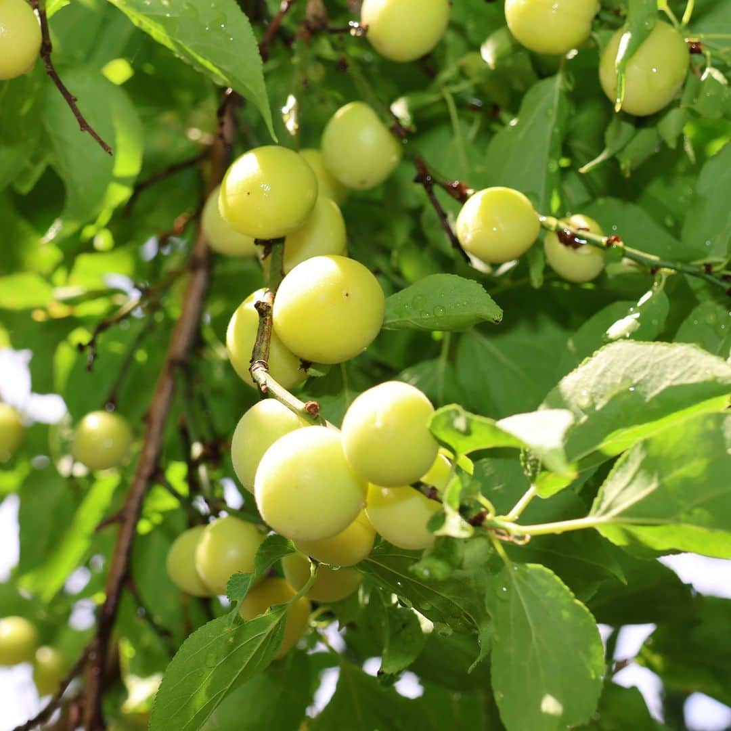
To fit around the unripe green plum at (308, 486), the fingers should spread 0.026m.
The breadth of the brown branch at (436, 203) is about 0.003m.
In reality, the fruit stem at (266, 342) is 0.004m wide.
The estimated depth of the unripe green plum at (308, 486) from the camera is 0.314m.
